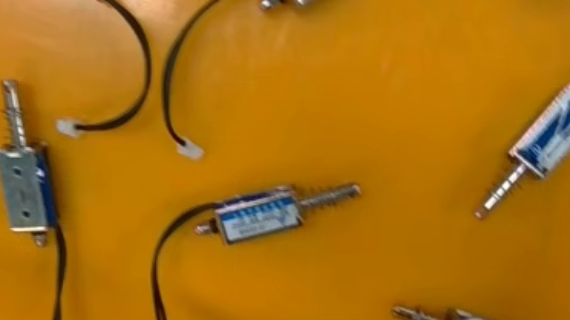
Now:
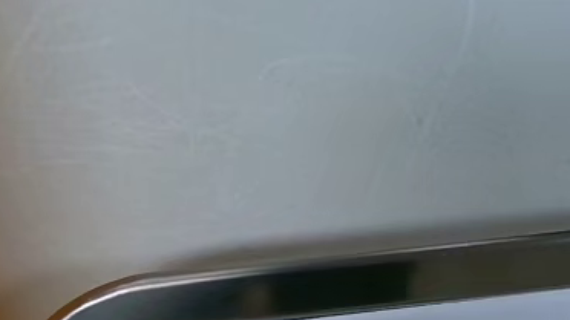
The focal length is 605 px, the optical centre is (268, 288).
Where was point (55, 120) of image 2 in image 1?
out of view
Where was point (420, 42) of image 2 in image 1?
out of view
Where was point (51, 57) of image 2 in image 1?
out of view
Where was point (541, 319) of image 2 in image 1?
out of view
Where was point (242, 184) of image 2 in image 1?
out of view
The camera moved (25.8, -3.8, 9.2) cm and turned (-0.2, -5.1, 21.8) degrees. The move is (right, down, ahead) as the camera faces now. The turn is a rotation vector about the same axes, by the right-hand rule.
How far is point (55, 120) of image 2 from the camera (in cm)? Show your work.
In image 1: out of view, so can't triangulate
Depth by eye ≈ 13.2 cm
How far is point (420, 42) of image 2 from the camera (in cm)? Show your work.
In image 1: out of view, so can't triangulate
Depth by eye ≈ 13.0 cm
